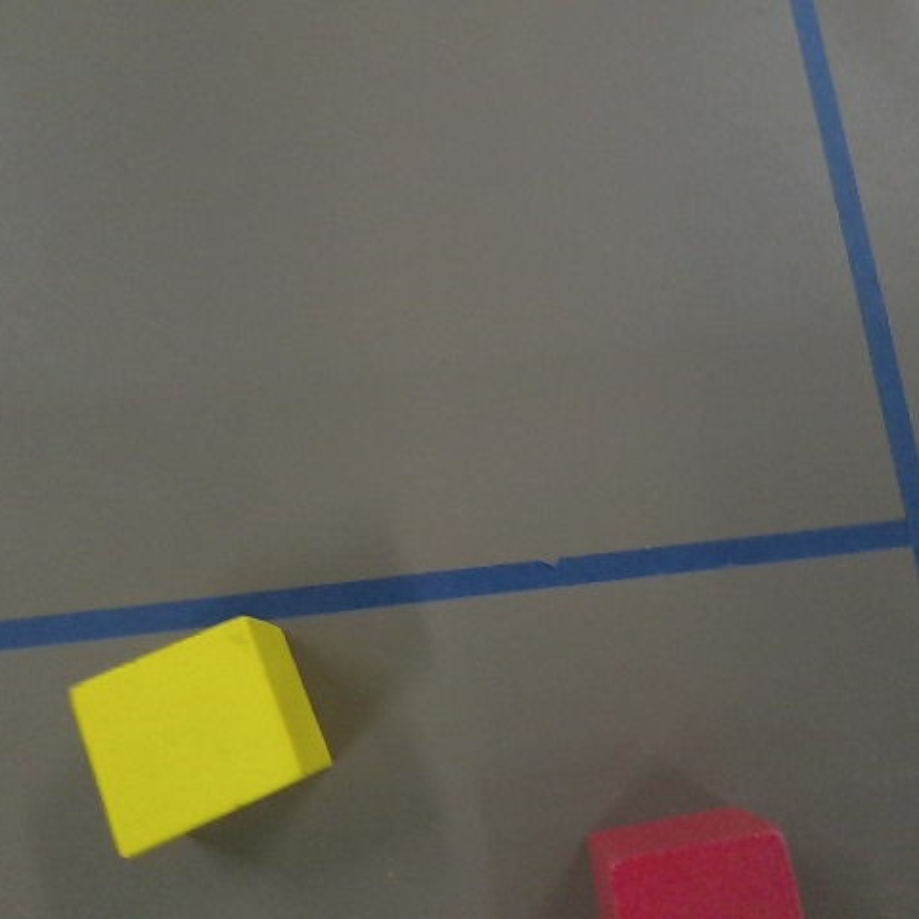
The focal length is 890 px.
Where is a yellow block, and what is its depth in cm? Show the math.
Pixel: (198, 728)
Edge pixels: (162, 650), (229, 811)
Apparent span = √((229 − 162)² + (811 − 650)²) = 174 px
Physical span ≈ 4.8 cm
Depth = focal length × physical span / apparent span = 890 × 4.8 / 174 = 24.6 cm
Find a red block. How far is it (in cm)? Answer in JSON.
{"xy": [717, 862], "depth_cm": 24.3}
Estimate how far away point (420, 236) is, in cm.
33.7
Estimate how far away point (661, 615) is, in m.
0.306
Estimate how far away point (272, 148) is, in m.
0.344
